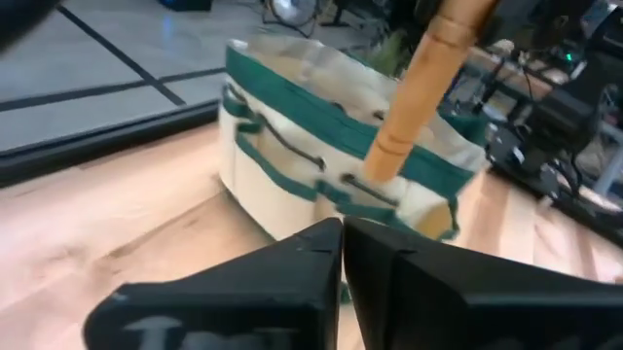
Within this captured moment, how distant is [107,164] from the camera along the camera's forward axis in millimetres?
284

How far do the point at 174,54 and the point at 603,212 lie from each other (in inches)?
96.36

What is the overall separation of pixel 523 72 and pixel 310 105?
170.8cm

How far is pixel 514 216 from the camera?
0.455 metres

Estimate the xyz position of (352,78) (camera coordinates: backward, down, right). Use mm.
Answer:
(-258, -82, 32)

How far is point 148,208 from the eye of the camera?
0.869 ft

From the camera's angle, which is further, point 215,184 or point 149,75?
point 149,75

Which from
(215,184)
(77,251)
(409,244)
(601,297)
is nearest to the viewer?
(601,297)

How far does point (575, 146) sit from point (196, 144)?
0.541 m

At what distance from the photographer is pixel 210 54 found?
241.3 centimetres

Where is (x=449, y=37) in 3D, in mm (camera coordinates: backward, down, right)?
(-106, -48, 46)

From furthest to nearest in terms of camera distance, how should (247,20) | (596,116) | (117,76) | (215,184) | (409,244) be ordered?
(247,20) → (117,76) → (596,116) → (215,184) → (409,244)

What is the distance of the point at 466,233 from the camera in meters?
0.385

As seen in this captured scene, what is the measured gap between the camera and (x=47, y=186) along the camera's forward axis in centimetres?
24.8

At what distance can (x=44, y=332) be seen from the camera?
180mm

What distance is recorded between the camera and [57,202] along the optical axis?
0.791 feet

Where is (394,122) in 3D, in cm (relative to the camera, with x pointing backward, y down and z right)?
(-13.8, -2.4, 3.5)

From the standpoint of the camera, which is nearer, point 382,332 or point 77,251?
point 382,332

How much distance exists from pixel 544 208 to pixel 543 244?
0.110 meters

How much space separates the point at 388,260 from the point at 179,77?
2.255 meters

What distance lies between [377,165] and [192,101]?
1.943 meters

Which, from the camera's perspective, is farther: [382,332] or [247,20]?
[247,20]

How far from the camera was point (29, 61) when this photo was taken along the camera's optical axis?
5.543ft
